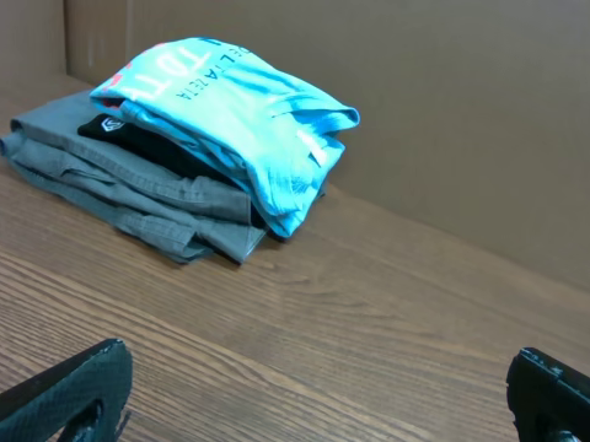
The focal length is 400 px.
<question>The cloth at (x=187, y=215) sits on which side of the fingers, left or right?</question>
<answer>left</answer>
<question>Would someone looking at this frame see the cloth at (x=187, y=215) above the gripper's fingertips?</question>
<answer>Yep</answer>
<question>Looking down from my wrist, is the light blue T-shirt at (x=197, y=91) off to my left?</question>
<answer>Yep</answer>
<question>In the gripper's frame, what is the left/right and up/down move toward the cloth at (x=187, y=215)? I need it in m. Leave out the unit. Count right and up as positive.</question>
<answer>-0.125, -0.082</answer>
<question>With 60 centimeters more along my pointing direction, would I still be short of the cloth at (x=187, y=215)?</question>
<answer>Nope</answer>
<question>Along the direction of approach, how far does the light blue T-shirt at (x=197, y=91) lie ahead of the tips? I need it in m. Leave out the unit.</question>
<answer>0.337</answer>
